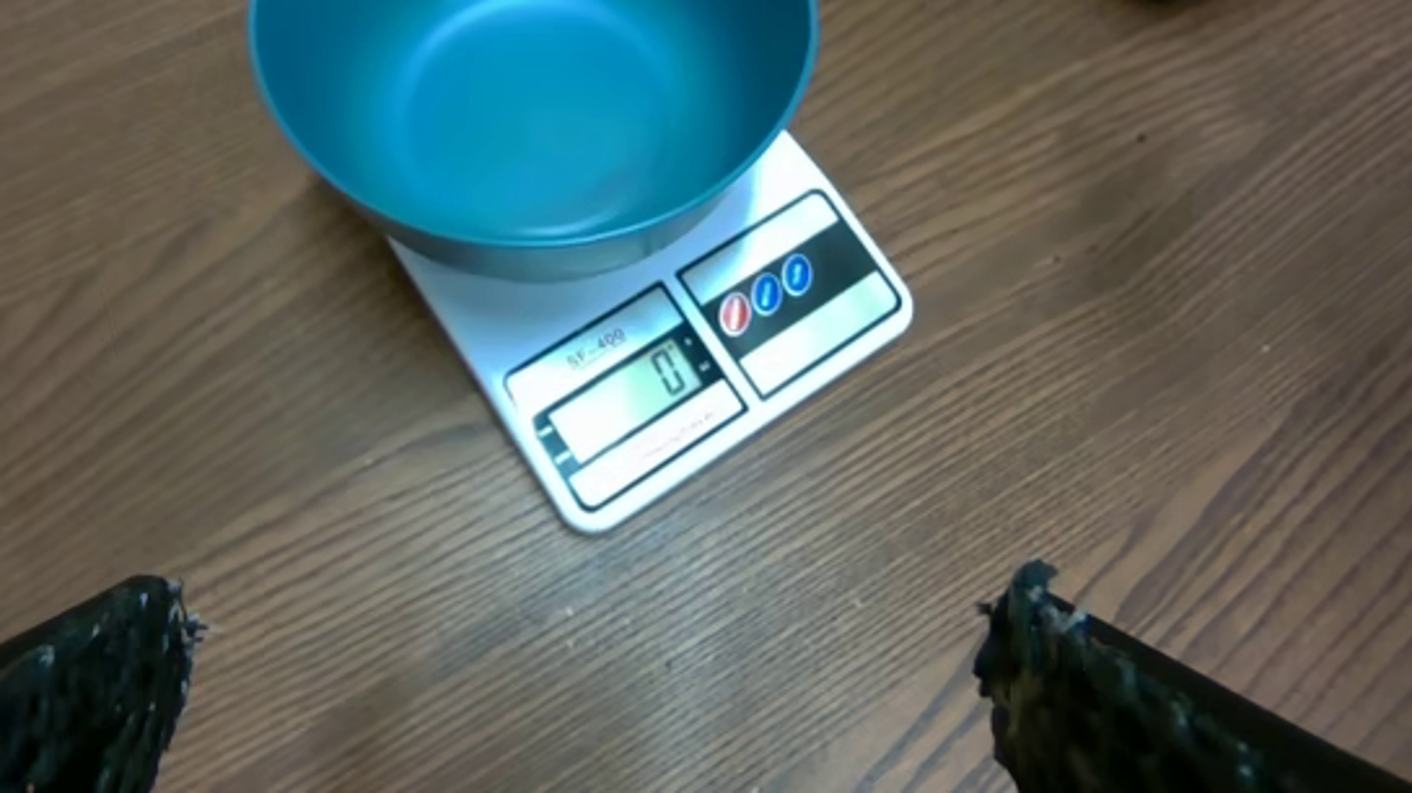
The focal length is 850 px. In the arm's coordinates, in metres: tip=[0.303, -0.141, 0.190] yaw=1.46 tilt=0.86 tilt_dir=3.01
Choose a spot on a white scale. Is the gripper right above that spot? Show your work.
White scale: pixel (664, 382)
Going straight down, the gripper lands at: (578, 662)
Offset right in the image ≈ 0.028 m
Offset up in the image ≈ 0.091 m
Image right, in the arm's axes = (cos(yaw), sin(yaw)) = (cos(1.46), sin(1.46)) = (0.111, 0.994)
Image up, in the arm's axes = (-sin(yaw), cos(yaw)) = (-0.994, 0.111)
Move = offset right × image right + offset up × image up = 0.028 × (0.111, 0.994) + 0.091 × (-0.994, 0.111) = (-0.087, 0.038) m
Target = tip + move = (0.303, -0.141) + (-0.087, 0.038) = (0.216, -0.103) m
Length of the move = √((-0.087)² + 0.038²) = 0.095 m
Lined up (within 0.02 m)? 0.095 ≥ 0.02, so no
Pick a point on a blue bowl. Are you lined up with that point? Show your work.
Blue bowl: pixel (532, 58)
Going straight down, the gripper lands at: (578, 662)
Offset right in the image ≈ -0.020 m
Offset up in the image ≈ 0.209 m
Image right, in the arm's axes = (cos(yaw), sin(yaw)) = (cos(1.46), sin(1.46)) = (0.111, 0.994)
Image up, in the arm's axes = (-sin(yaw), cos(yaw)) = (-0.994, 0.111)
Move = offset right × image right + offset up × image up = -0.020 × (0.111, 0.994) + 0.209 × (-0.994, 0.111) = (-0.210, 0.003) m
Target = tip + move = (0.303, -0.141) + (-0.210, 0.003) = (0.093, -0.138) m
Length of the move = √((-0.210)² + 0.003²) = 0.210 m
Lined up (within 0.02 m)? 0.210 ≥ 0.02, so no
